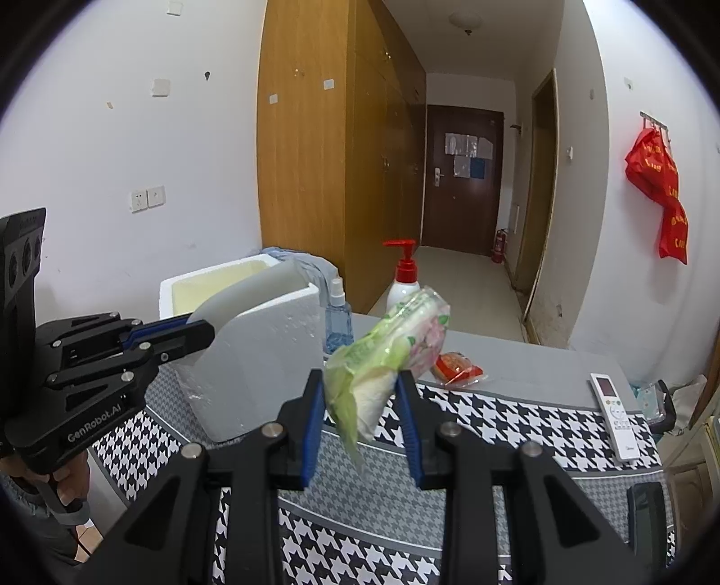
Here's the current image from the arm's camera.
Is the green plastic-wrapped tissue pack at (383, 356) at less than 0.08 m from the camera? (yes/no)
No.
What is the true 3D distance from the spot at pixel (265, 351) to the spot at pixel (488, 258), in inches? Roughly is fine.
148 in.
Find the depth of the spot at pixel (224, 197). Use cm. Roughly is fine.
128 cm.
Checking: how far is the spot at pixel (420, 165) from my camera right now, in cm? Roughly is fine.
313 cm.
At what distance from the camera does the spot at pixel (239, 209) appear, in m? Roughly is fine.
1.41 m.
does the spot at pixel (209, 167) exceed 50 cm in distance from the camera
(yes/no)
Yes.
